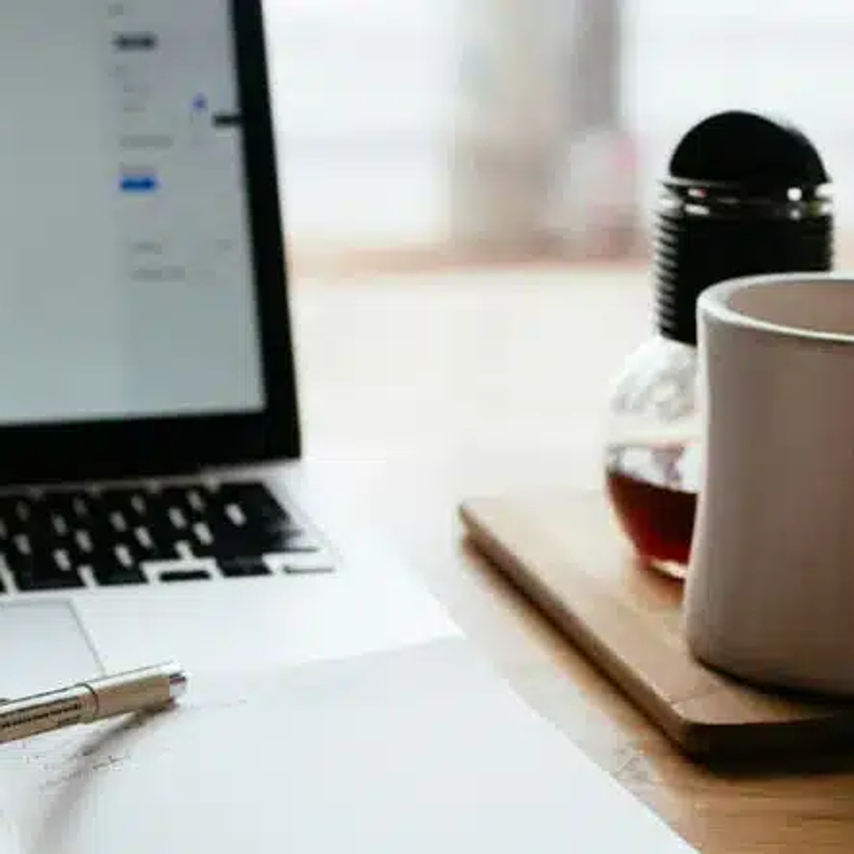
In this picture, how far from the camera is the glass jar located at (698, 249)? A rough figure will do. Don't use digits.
One hundred eleven centimetres.
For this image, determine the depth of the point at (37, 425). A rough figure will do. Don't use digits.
One hundred twenty-two centimetres.
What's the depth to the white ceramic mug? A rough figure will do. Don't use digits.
Ninety-nine centimetres.
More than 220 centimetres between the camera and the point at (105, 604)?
No.
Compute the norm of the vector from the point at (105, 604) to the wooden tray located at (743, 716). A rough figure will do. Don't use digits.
Twenty-one centimetres.
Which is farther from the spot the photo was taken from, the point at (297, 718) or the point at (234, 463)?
The point at (234, 463).
